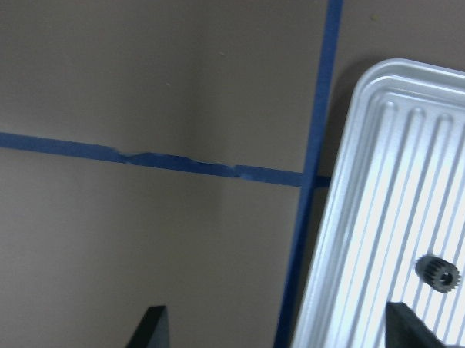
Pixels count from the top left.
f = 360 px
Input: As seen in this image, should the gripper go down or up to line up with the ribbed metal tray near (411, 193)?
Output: up
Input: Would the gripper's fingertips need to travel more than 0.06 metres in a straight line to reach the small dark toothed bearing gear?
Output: yes
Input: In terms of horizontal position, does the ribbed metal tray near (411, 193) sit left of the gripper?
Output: no
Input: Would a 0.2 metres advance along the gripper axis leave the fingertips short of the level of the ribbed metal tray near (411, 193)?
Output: no
